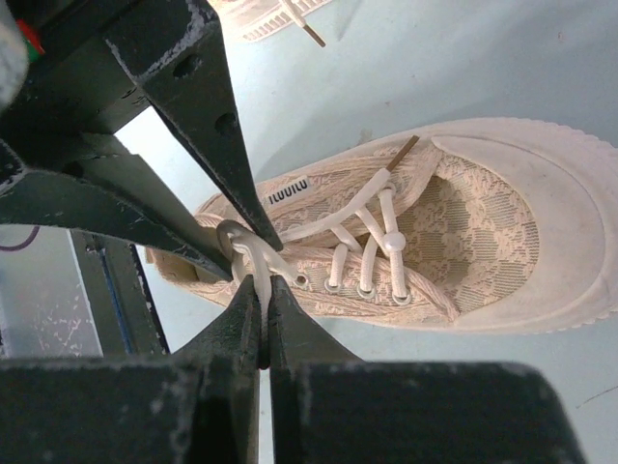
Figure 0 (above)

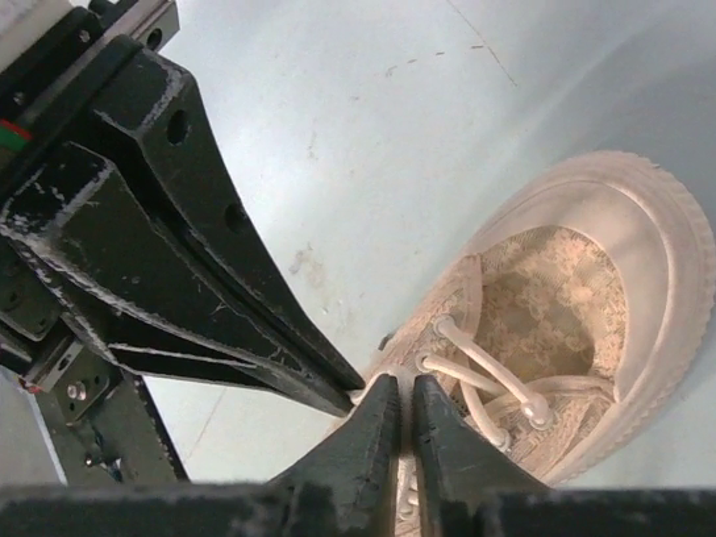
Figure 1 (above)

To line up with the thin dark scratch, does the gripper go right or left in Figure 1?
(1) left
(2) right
(2)
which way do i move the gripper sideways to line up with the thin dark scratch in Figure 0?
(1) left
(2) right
(2)
